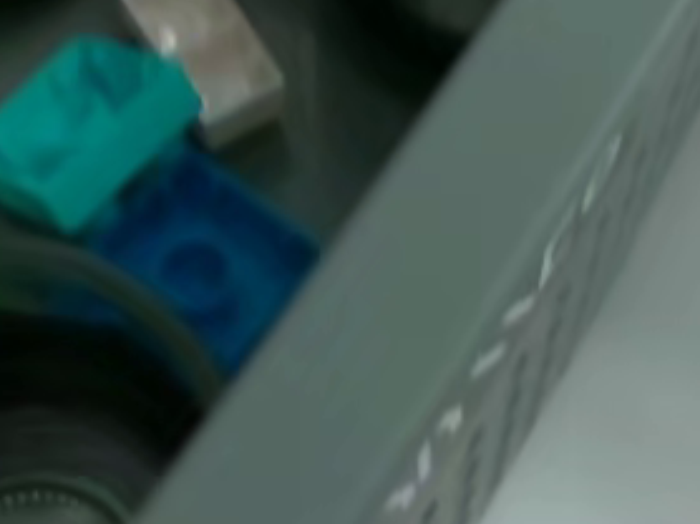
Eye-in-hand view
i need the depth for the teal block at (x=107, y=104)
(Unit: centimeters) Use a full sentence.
The range from the camera to the teal block at (x=107, y=104) is 25.0 cm.
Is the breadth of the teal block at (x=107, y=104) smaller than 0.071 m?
Yes.
